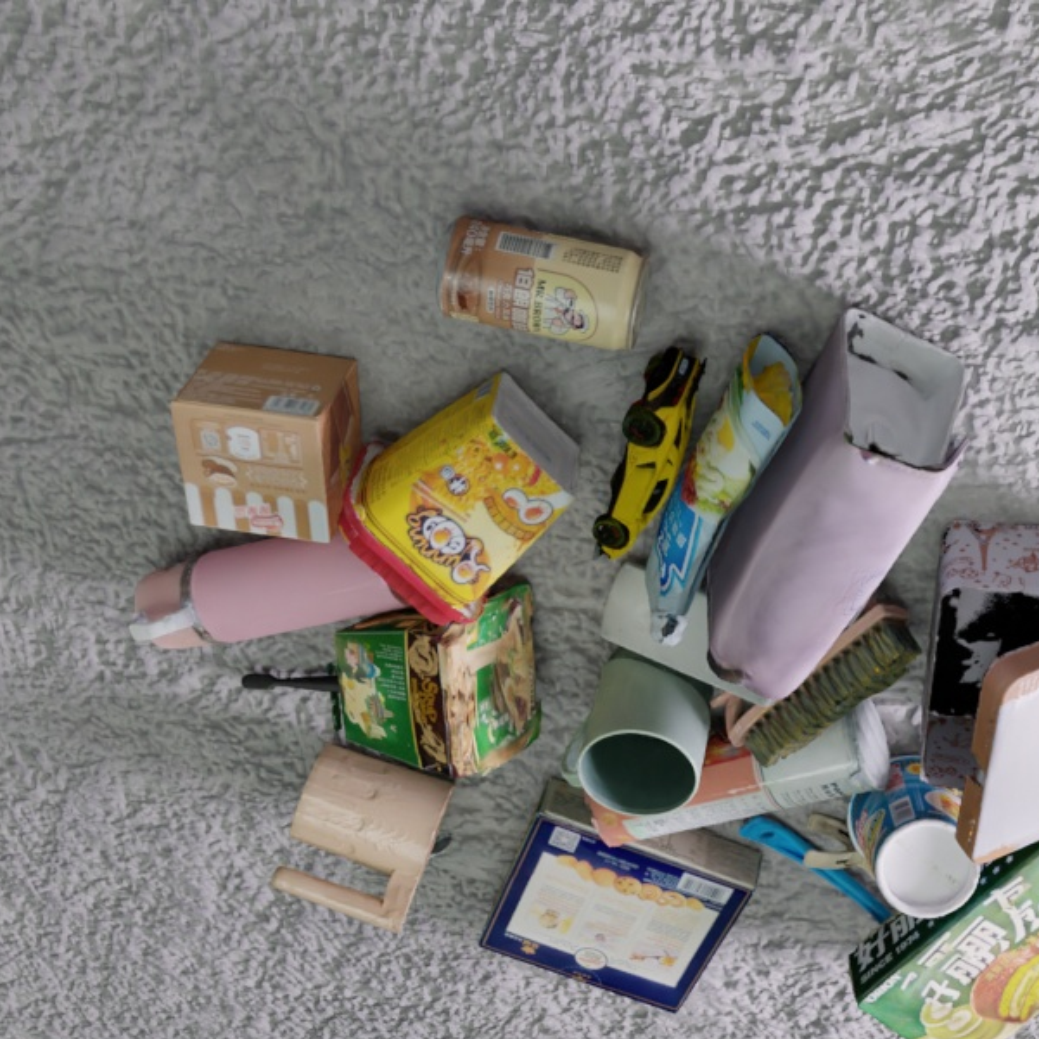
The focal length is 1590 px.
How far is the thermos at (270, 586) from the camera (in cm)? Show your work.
Edges: (132, 629), (386, 582)
True span across the line of sight ~ 17.6 cm
Apparent span = sqrt((386 - 132)**2 + (629 - 582)**2) = 258 px
Distance from the camera = focal length * true span / apparent span = 1590 * 17.6 / 258 = 108.5 cm
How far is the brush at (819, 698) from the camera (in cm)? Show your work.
Edges: (728, 741), (907, 619)
True span across the line of sight ~ 14.5 cm
Apparent span = sqrt((907 - 728)**2 + (741 - 619)**2) = 217 px
Distance from the camera = focal length * true span / apparent span = 1590 * 14.5 / 217 = 106.2 cm
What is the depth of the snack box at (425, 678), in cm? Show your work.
Edges: (334, 670), (535, 670)
True span across the line of sight ~ 13.8 cm
Apparent span = 535 - 334 = 201 px
Distance from the camera = focal length * true span / apparent span = 1590 * 13.8 / 201 = 109.2 cm
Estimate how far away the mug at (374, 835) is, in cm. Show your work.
Edges: (388, 761), (338, 912)
True span across the line of sight ~ 12.1 cm
Apparent span = sqrt((388 - 338)**2 + (912 - 761)**2) = 159 px
Distance from the camera = focal length * true span / apparent span = 1590 * 12.1 / 159 = 121.0 cm
